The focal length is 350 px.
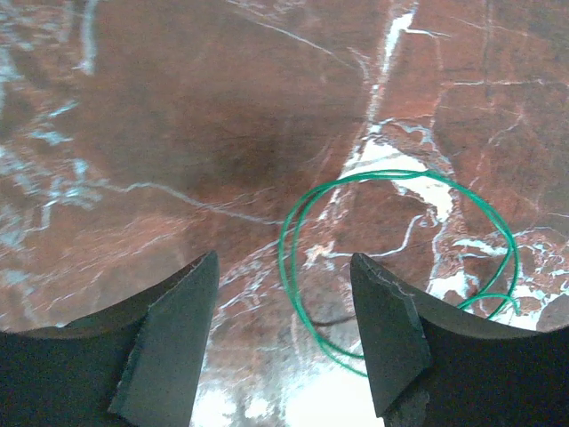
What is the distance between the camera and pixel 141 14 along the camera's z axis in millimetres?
148

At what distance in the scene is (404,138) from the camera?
6.73 inches

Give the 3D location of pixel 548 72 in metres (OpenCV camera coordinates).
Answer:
(0.132, -0.072, 0.174)

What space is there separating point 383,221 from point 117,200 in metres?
0.13

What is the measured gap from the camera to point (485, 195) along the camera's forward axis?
18.1 centimetres

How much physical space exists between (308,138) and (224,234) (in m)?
0.06

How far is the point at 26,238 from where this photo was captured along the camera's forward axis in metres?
0.16

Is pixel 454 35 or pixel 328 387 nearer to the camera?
pixel 454 35

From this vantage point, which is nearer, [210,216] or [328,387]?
[210,216]

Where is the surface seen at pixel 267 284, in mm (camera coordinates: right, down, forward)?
(-9, 35, 176)

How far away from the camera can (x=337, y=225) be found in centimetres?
17.5

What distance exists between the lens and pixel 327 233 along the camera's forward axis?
0.574 ft

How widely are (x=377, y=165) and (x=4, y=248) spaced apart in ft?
0.59

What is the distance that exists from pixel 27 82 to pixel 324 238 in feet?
0.49

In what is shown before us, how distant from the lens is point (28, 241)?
0.521 ft

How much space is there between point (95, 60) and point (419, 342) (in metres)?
0.16

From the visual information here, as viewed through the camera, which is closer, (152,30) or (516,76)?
(152,30)

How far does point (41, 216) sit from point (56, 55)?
0.07 metres

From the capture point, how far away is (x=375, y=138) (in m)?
0.17

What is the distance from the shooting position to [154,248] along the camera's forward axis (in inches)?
6.54

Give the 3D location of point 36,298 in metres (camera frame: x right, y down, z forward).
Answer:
(-0.118, 0.040, 0.164)
